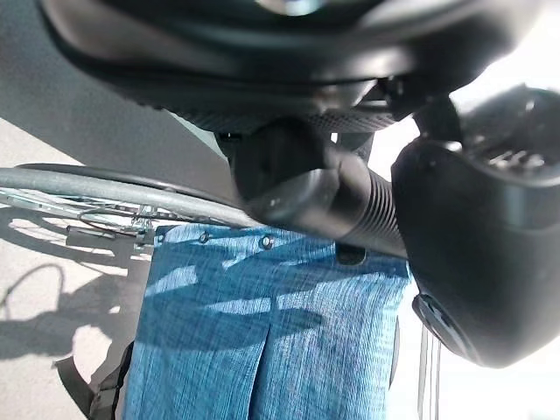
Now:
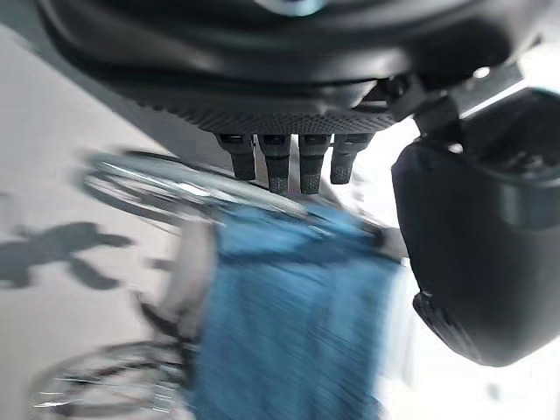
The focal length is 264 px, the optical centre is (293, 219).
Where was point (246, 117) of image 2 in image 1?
on the gripper
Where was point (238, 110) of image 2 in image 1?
on the gripper
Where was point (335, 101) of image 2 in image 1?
on the gripper
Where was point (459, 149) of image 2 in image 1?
on the gripper
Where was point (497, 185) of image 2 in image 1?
on the gripper
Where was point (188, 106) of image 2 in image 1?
on the gripper
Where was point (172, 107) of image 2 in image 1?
on the gripper
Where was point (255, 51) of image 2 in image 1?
on the gripper
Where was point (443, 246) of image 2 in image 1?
on the gripper
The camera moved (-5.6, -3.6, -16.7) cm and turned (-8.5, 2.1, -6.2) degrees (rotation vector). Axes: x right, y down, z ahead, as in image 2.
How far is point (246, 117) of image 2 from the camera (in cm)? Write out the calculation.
Same point in image 1: it moves with the camera, so can't triangulate
Depth by eye ≈ 7.1 cm
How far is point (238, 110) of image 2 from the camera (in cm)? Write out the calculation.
Same point in image 1: it moves with the camera, so can't triangulate
Depth by eye ≈ 6.7 cm
